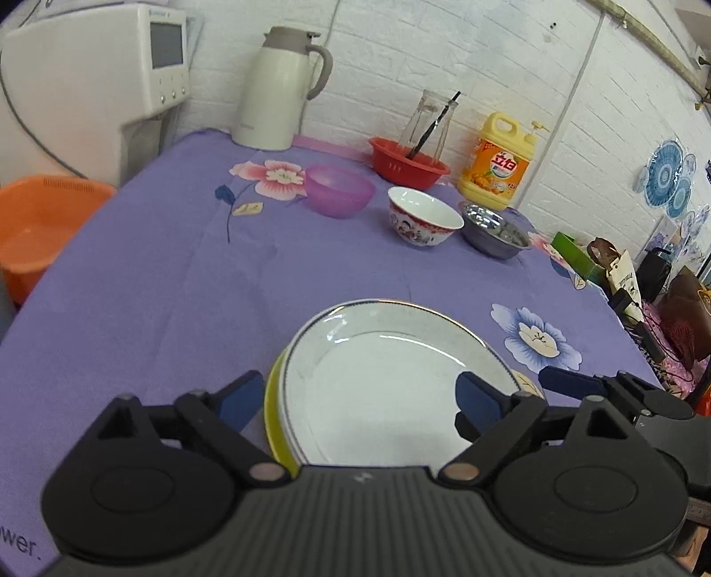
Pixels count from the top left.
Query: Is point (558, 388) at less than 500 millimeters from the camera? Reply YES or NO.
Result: YES
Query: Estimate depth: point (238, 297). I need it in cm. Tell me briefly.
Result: Seen from the camera, point (238, 297) lies at a depth of 26.4 centimeters.
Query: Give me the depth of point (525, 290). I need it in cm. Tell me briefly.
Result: In this image, the depth of point (525, 290) is roughly 46.9 centimeters.
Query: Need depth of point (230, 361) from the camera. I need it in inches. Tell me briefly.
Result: Relative to the camera, point (230, 361) sits at a depth of 8.4 inches.
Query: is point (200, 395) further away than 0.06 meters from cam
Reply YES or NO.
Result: YES
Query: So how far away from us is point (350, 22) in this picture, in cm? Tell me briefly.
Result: Point (350, 22) lies at roughly 54.6 centimeters from the camera.
